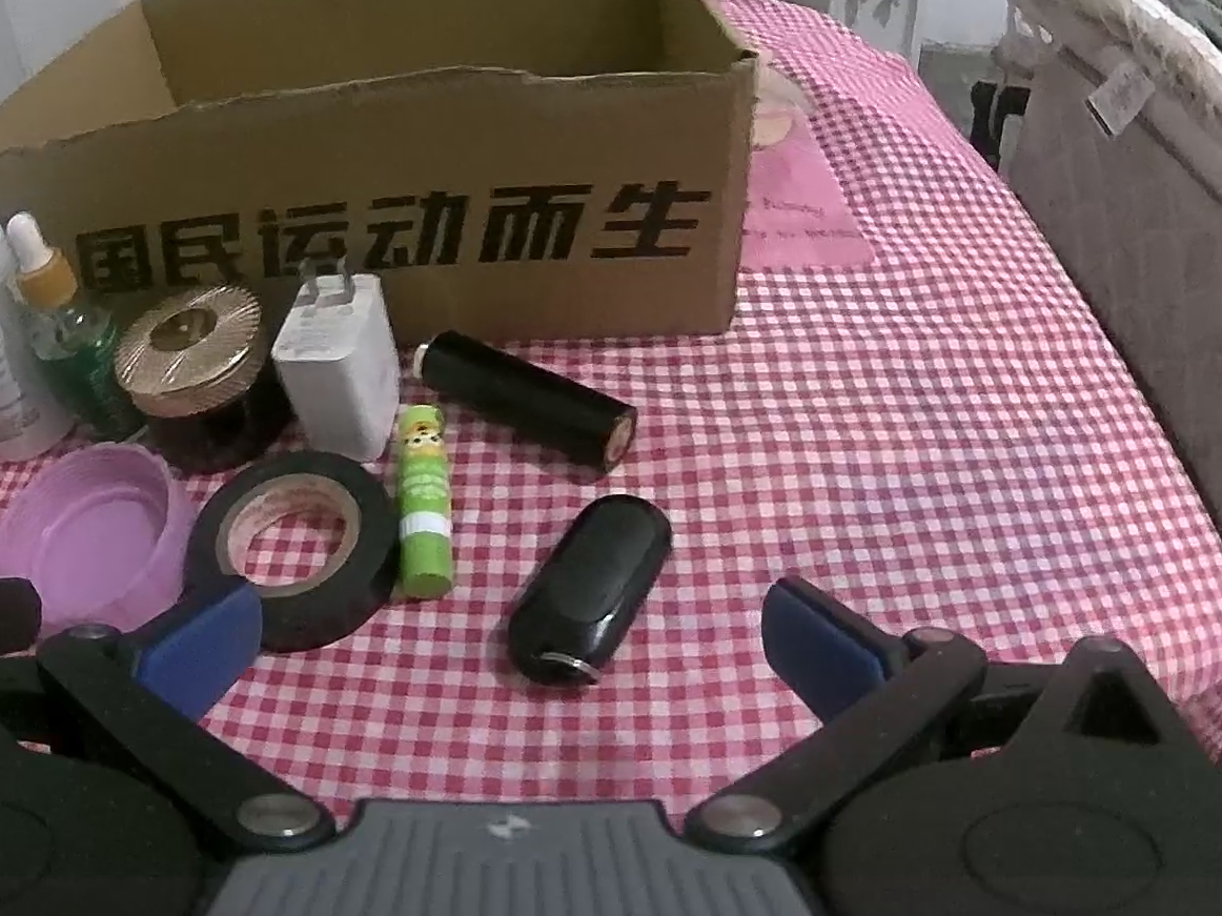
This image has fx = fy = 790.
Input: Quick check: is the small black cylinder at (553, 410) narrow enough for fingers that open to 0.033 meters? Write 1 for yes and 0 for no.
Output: 1
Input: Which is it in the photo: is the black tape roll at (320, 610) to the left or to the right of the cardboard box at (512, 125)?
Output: left
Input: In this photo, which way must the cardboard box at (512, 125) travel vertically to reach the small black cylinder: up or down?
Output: down
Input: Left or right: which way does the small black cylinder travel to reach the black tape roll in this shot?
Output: left
